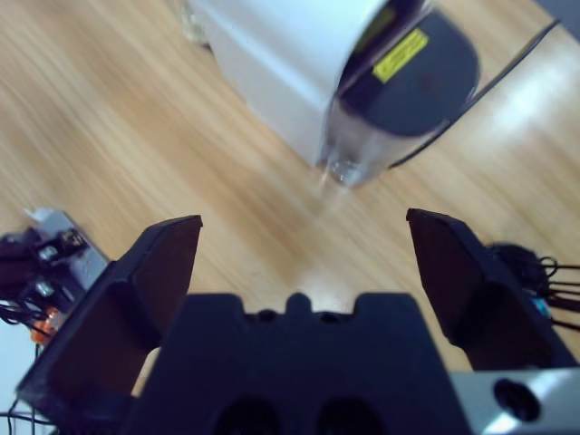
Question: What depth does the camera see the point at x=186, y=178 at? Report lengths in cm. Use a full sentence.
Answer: Measured from the camera, the point at x=186, y=178 is 35.0cm away.

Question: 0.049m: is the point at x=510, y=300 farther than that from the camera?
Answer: Yes.

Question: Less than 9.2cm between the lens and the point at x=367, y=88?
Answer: No.

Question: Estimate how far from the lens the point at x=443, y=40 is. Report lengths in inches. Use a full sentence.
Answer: The distance between the lens and the point at x=443, y=40 is 7.5in.

